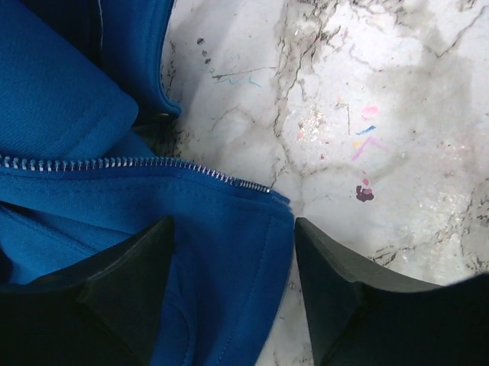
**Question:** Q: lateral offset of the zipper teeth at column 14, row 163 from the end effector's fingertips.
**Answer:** Left: 73 mm

